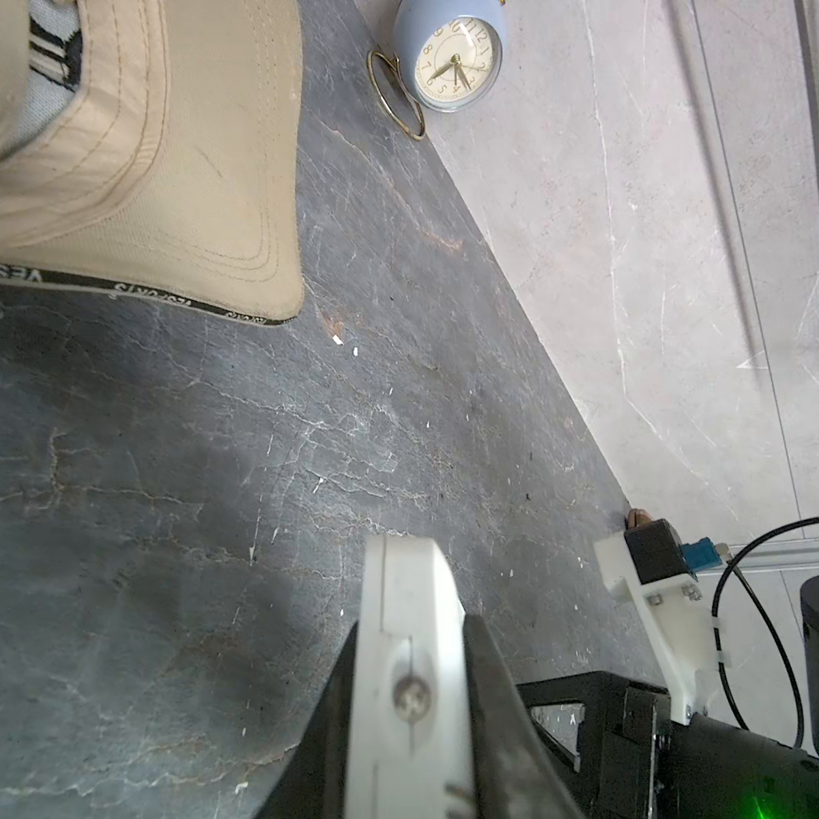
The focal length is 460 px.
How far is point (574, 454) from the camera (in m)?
0.560
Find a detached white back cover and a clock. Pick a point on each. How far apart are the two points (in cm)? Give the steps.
Detached white back cover: at (409, 760), depth ≈ 6.1 cm
Clock: at (446, 61), depth ≈ 35.8 cm
Difference across the image ≈ 28.7 cm
Depth difference = 35.8 - 6.1 = 29.7 cm
Distance = √(difference across the image² + depth difference²) = √(28.7² + 29.7²) = 41.3 cm
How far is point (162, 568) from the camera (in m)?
0.149
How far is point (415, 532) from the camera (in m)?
0.263
